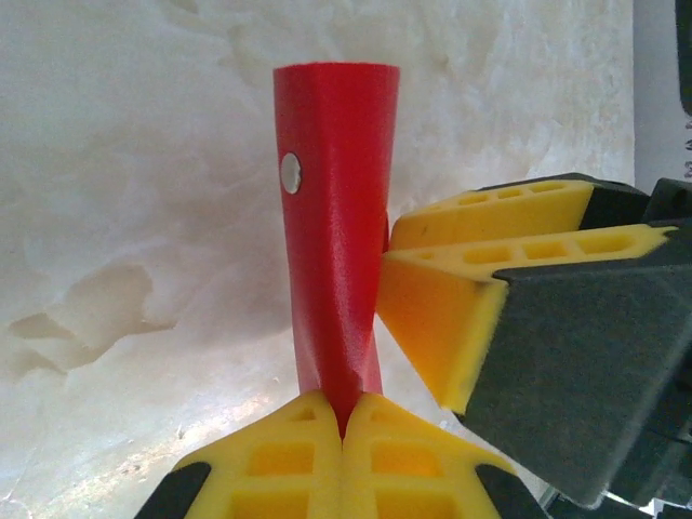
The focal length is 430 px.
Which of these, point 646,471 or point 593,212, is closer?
point 646,471

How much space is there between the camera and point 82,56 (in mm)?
126

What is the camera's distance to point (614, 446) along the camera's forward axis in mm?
84

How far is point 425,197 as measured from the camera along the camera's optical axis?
24.0 centimetres

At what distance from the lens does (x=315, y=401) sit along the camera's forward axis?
0.09 meters

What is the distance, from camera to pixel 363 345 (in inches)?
3.28

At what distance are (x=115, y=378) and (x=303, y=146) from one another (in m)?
0.11

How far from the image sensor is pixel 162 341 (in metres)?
0.15

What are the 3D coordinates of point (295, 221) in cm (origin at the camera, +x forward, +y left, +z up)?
(7.6, 0.8, 0.7)

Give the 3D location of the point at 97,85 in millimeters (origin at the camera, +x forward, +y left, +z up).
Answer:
(129, 74, 54)

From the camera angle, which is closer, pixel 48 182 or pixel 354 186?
pixel 354 186

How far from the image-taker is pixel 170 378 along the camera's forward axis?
0.15 metres

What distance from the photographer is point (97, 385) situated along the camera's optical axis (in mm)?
134

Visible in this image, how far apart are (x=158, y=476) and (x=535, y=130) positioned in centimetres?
33.2

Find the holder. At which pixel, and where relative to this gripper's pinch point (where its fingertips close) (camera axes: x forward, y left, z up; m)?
[334, 215], offset (-0.022, 0.002, 0.042)

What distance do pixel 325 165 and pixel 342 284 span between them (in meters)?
0.02

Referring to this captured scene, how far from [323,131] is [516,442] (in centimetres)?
7.6

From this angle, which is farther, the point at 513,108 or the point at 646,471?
the point at 513,108
